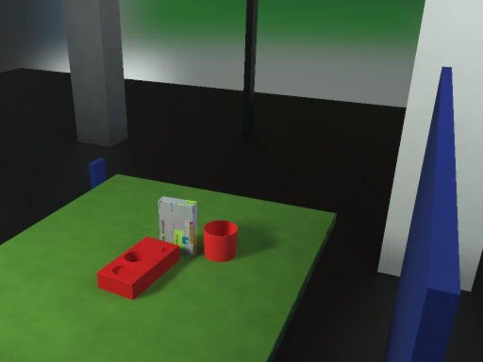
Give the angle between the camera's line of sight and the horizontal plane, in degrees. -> About 22°.
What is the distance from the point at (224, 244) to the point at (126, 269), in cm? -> About 21 centimeters.
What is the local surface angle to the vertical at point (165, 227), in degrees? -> About 0°.
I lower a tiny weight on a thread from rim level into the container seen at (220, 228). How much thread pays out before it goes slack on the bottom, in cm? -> About 6 centimeters.
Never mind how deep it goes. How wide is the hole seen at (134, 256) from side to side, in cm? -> About 4 centimeters.
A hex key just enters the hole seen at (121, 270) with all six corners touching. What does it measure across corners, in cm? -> About 4 centimeters.
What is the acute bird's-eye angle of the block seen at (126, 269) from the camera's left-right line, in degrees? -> About 64°.
